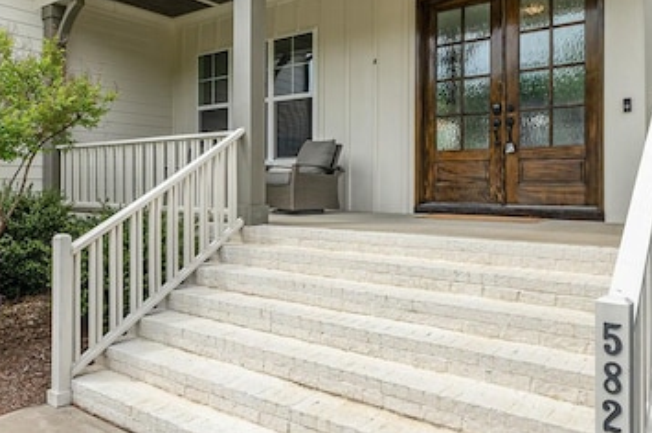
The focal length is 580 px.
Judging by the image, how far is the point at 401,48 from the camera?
619 cm

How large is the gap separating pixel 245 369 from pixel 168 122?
5.85m

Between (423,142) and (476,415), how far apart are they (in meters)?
3.96

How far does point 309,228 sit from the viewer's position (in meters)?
4.38

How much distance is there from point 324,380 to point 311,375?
3.0 inches

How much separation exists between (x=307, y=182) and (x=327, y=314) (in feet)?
9.21

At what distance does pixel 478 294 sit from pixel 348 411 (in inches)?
39.9

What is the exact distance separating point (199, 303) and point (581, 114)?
371 centimetres

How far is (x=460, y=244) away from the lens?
3.65 metres

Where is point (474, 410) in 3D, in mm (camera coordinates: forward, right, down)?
(2504, 582, 775)

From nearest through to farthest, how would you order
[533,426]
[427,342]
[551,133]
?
[533,426]
[427,342]
[551,133]

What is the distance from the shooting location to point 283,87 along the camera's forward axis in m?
7.13

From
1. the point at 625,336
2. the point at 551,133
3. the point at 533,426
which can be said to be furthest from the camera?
the point at 551,133

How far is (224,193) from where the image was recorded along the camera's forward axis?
448cm

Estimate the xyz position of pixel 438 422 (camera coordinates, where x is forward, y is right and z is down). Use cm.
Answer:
(258, 45, 86)

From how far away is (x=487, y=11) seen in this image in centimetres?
577

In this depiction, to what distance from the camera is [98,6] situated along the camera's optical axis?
7233 millimetres

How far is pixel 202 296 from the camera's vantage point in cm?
376

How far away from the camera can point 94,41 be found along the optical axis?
730 centimetres

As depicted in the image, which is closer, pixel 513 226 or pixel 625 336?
pixel 625 336

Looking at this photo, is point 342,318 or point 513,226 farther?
point 513,226

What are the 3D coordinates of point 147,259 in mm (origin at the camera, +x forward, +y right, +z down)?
(4074, -1289, 310)
